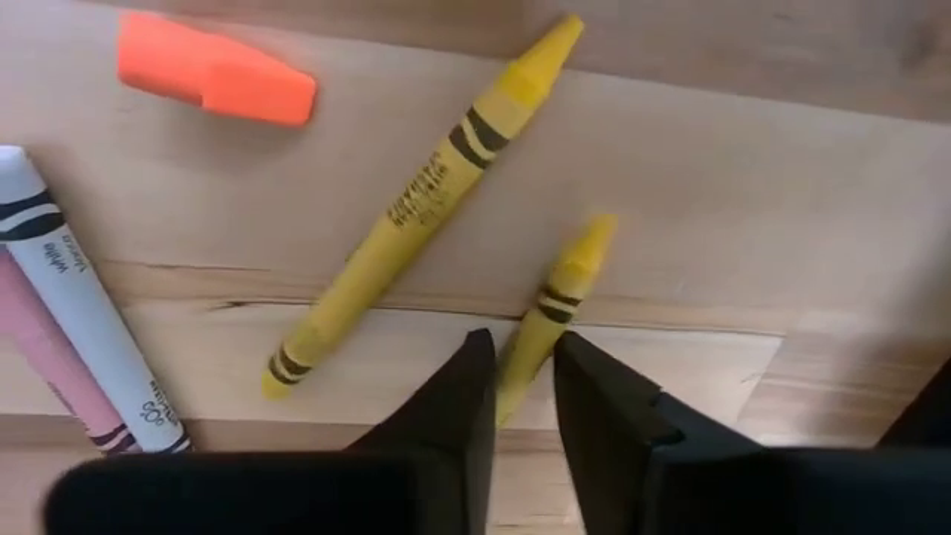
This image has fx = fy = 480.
Suppose the robot spins its wrist half a turn around the camera's viewing axis. Would the orange eraser chip seen at (183,64) then appear left or right of the white crayon seen at (37,237)? -> Left
If you stuck a marker halfway between the yellow crayon seen at (497,118) and the pink crayon seen at (27,324), which side of the marker would the yellow crayon seen at (497,118) be on, left or right? -> Right
If a caption for this image read 'the yellow crayon seen at (497,118) is on the right, the orange eraser chip seen at (183,64) is on the left', would the caption contain an error? -> No
Pushing the white crayon seen at (37,237) from its right side in the image, would it travel toward the middle or the edge of the photo? -> The edge
